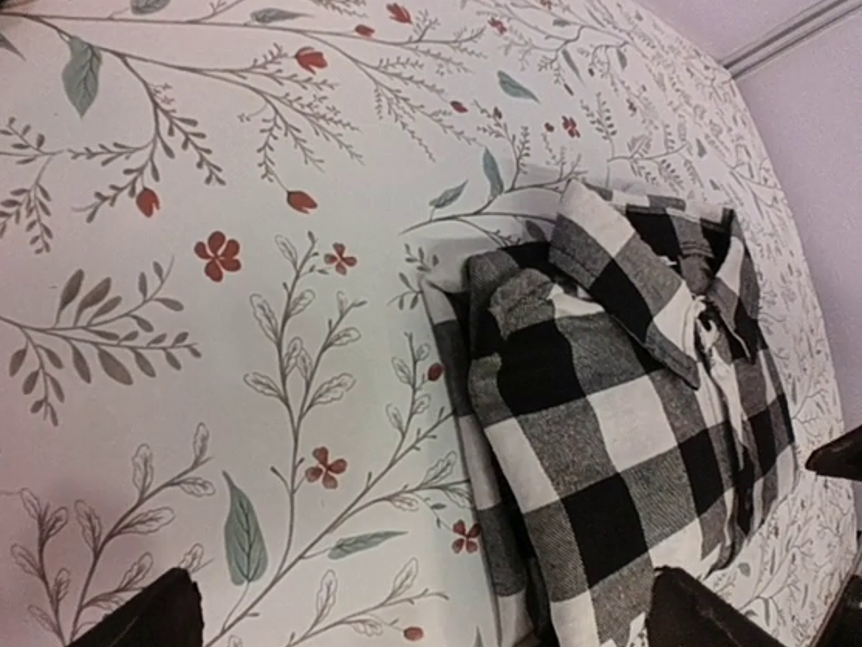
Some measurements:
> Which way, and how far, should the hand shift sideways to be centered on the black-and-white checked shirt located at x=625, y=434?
That's 0.083 m to the right.
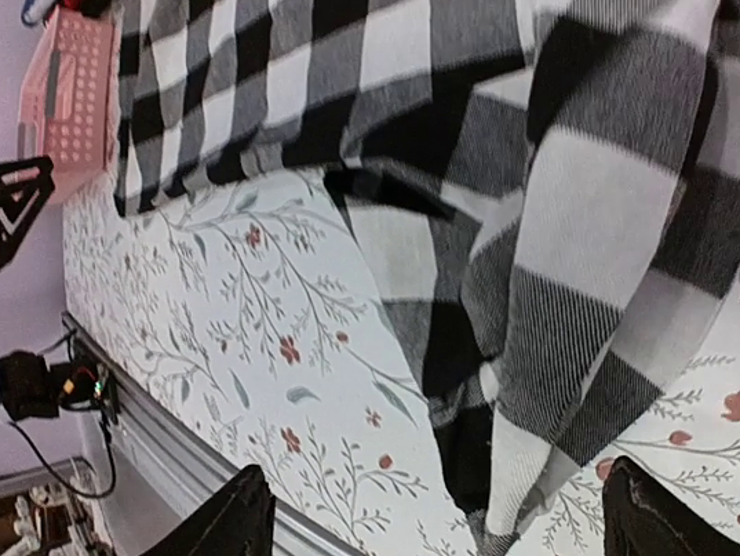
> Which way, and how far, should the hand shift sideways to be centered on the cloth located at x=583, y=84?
That's 0.041 m to the right.
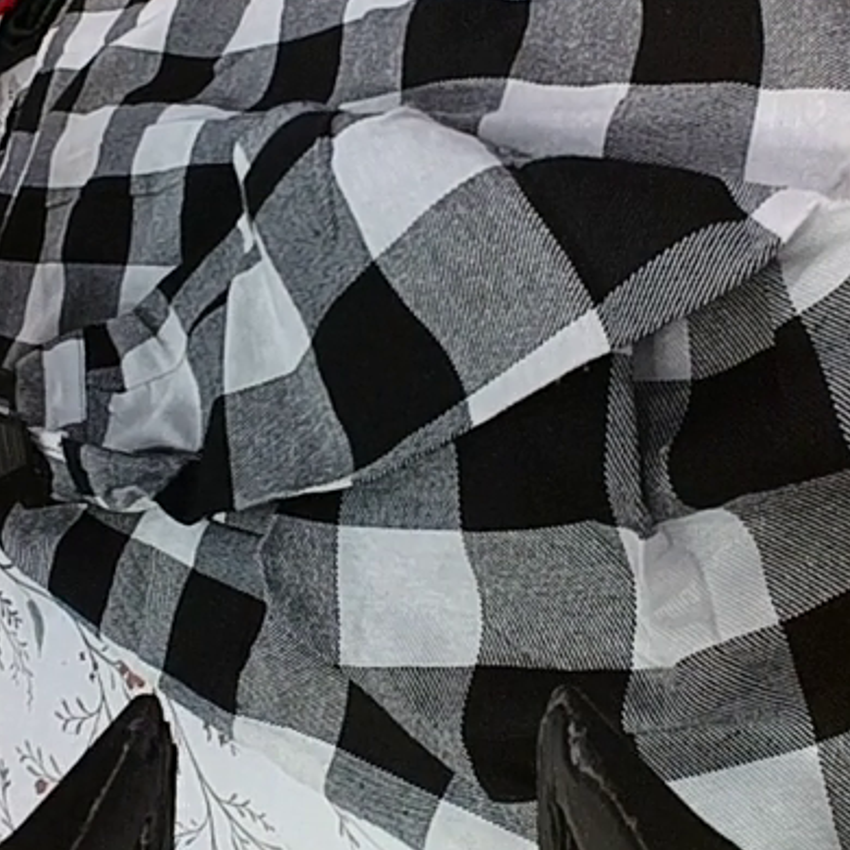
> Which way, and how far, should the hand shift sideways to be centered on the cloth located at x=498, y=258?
That's 0.031 m to the right.
